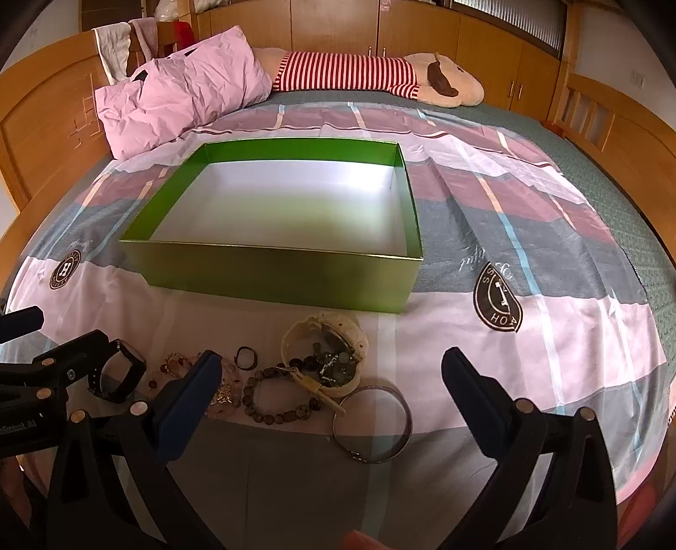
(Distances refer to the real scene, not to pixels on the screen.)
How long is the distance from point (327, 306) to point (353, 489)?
155 millimetres

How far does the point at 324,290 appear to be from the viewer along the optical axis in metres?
0.213

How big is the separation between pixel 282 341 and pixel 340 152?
247 millimetres

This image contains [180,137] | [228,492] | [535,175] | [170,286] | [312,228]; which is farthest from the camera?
[180,137]

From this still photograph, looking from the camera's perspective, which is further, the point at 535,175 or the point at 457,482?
the point at 535,175

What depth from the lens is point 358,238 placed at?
11.43 inches

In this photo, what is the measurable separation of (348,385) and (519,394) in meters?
0.152

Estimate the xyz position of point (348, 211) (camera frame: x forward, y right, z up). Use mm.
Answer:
(320, 13, 79)

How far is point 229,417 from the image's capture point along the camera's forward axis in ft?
0.549

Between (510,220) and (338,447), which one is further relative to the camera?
(510,220)

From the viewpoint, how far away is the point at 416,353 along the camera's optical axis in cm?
20.7

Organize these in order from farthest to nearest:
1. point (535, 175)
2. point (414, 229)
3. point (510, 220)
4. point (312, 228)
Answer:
point (535, 175), point (510, 220), point (312, 228), point (414, 229)

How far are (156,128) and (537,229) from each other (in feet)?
2.773

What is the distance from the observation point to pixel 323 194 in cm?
34.2

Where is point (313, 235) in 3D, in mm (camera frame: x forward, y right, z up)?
(292, -28, 44)

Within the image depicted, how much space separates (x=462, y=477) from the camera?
0.139 metres

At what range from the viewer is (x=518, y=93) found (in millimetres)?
894

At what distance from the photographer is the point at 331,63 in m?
0.748

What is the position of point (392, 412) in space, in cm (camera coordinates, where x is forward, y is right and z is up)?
(17.7, 4.1, -10.3)

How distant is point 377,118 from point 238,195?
43.2 centimetres

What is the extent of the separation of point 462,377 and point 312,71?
3.413 ft

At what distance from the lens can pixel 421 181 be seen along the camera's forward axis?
0.372 meters

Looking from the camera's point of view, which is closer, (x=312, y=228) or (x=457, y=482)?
(x=457, y=482)
